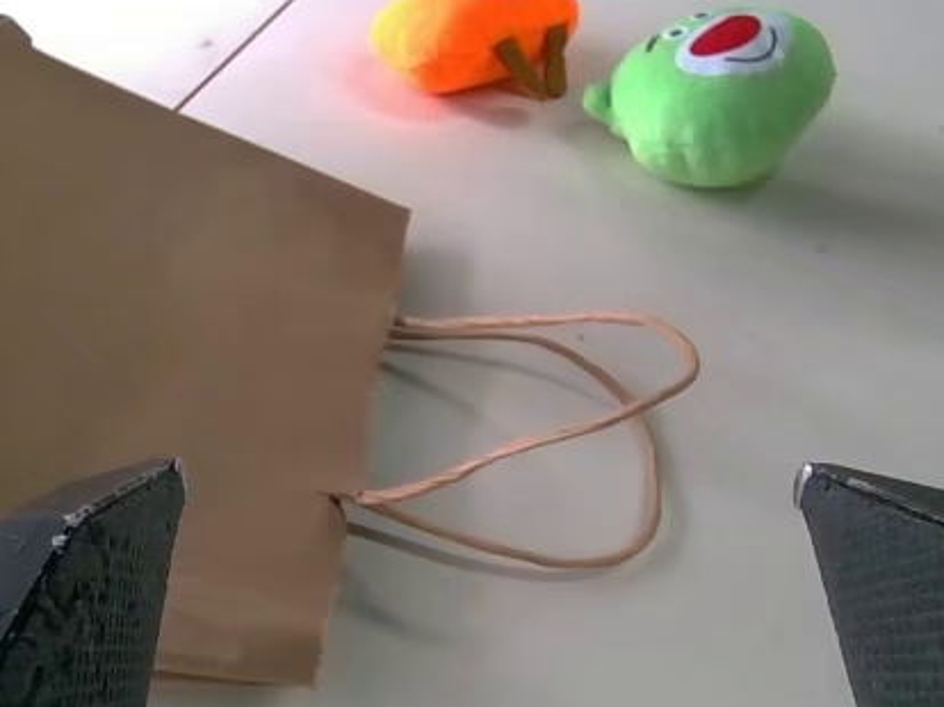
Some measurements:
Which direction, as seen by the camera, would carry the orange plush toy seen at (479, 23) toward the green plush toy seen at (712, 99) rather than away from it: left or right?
Right
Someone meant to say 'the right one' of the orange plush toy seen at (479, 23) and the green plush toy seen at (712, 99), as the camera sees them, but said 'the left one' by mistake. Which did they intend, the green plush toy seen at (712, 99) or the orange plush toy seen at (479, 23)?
The green plush toy
